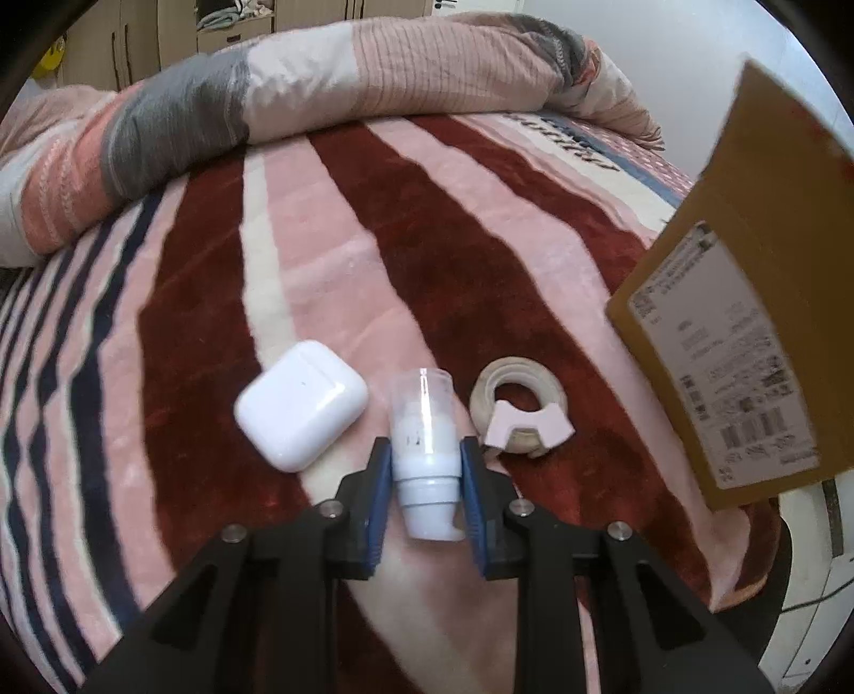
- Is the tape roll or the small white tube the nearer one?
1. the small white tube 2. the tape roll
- 1
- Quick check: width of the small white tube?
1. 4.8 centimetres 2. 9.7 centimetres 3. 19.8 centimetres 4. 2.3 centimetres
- 4
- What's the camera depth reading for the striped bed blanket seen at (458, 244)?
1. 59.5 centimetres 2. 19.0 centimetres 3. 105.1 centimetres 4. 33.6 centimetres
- 2
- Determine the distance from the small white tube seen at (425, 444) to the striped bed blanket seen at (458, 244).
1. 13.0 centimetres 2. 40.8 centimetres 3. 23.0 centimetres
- 1
